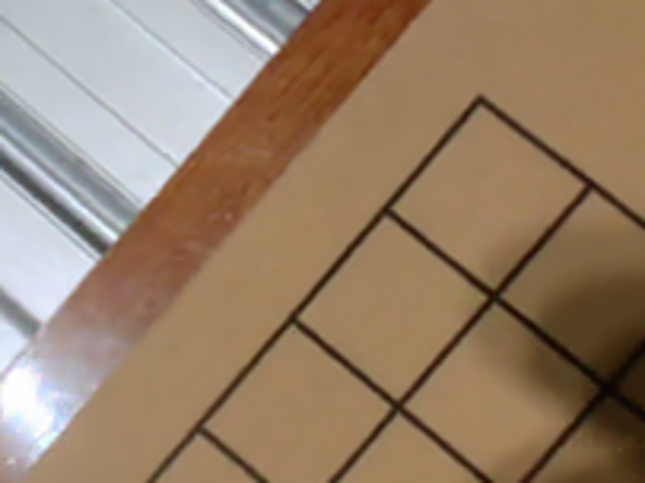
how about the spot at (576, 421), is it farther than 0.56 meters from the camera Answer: No
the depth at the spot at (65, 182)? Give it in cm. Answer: It's 24.7 centimeters away.
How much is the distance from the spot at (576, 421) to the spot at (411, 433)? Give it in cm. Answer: Estimated: 2.6 centimeters.
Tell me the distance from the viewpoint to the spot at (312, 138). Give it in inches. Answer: Roughly 9.6 inches from the viewpoint.
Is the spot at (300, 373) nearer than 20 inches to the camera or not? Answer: Yes
